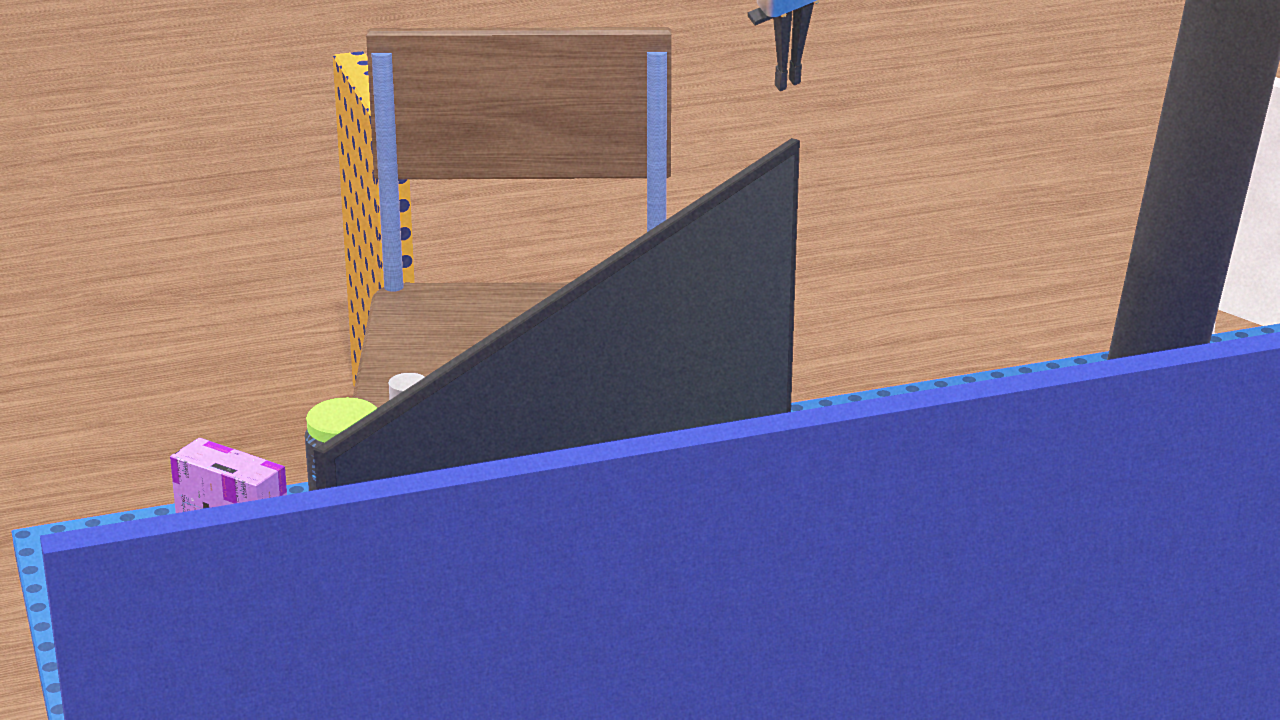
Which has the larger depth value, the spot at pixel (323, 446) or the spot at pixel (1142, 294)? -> the spot at pixel (1142, 294)
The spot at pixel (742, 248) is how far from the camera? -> around 1.86 metres
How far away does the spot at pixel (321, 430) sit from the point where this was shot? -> around 2.25 metres
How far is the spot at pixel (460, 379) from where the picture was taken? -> around 1.57 metres
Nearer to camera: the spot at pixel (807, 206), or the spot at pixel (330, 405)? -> the spot at pixel (330, 405)
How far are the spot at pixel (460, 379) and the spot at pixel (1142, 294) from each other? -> around 0.52 metres
